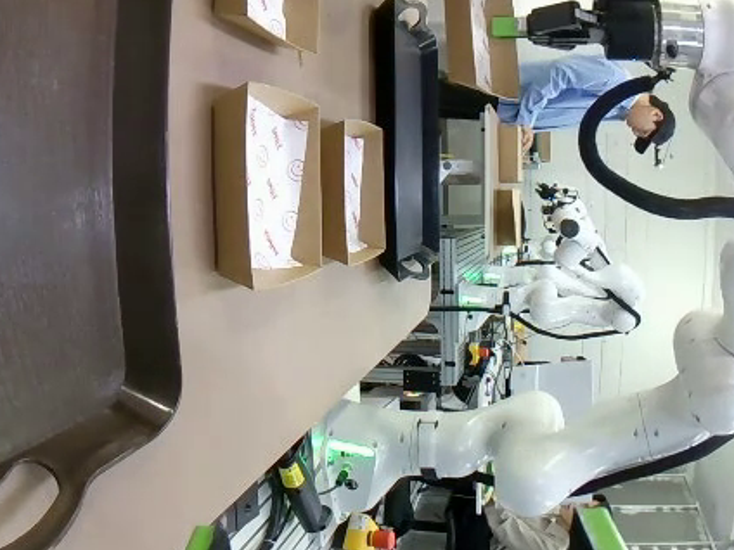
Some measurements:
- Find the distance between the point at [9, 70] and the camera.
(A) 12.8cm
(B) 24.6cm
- (B)
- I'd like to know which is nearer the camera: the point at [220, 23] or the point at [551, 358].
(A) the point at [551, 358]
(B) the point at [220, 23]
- (B)
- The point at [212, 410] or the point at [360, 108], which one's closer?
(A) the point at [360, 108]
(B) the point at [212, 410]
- (B)
